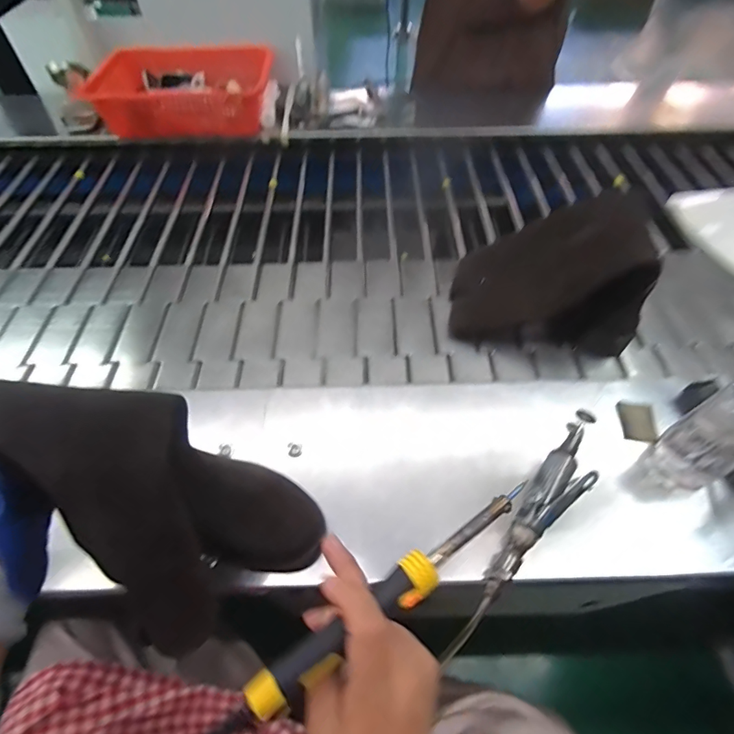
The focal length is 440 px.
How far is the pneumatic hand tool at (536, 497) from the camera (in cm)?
48.0
